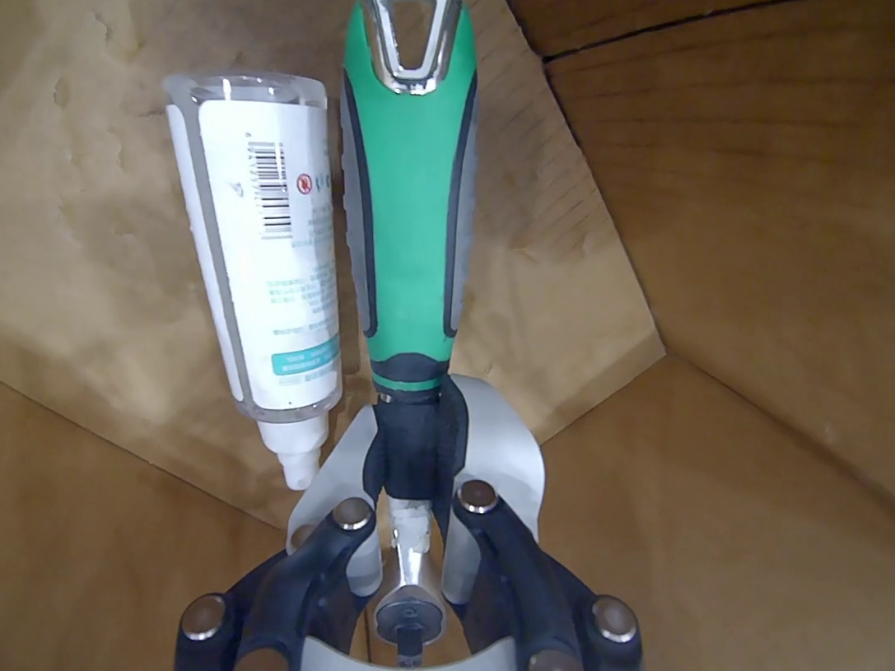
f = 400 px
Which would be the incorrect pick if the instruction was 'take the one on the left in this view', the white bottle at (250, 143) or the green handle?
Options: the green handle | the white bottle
the green handle
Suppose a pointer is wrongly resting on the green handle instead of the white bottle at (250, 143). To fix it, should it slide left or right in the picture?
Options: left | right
left
